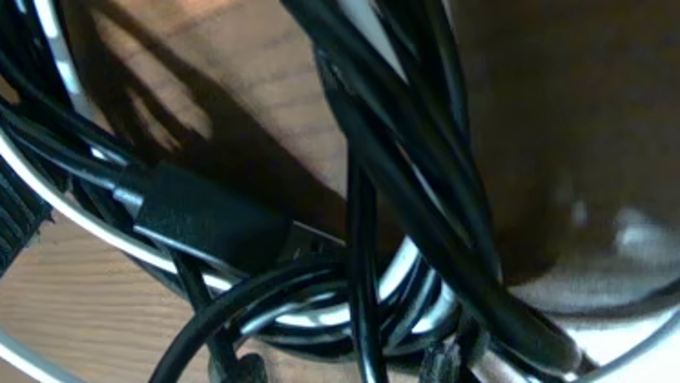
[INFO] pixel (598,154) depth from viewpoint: 8 centimetres
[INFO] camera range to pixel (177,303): 16 centimetres
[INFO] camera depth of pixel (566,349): 9 centimetres
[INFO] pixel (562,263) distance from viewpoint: 9 centimetres
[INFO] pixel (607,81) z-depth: 8 centimetres
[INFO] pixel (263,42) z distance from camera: 11 centimetres
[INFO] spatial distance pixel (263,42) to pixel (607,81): 6 centimetres
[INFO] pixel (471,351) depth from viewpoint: 10 centimetres
